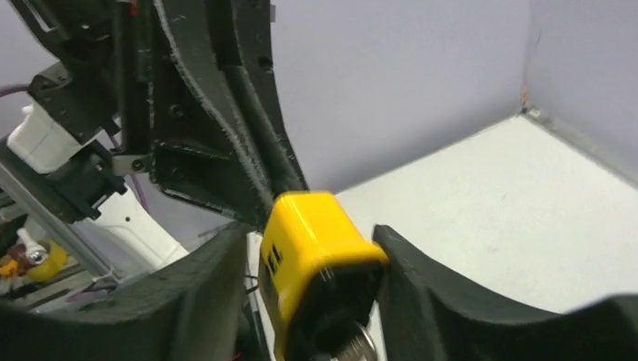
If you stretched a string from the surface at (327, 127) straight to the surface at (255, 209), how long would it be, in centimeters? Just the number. 68.8
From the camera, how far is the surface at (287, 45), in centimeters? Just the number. 70.9
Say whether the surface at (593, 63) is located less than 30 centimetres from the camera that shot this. no
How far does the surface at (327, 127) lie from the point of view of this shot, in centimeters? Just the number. 83.3
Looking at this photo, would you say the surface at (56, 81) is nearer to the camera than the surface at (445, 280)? no
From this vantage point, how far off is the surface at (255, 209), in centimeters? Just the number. 15.7
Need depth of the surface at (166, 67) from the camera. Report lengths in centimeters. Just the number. 17.6
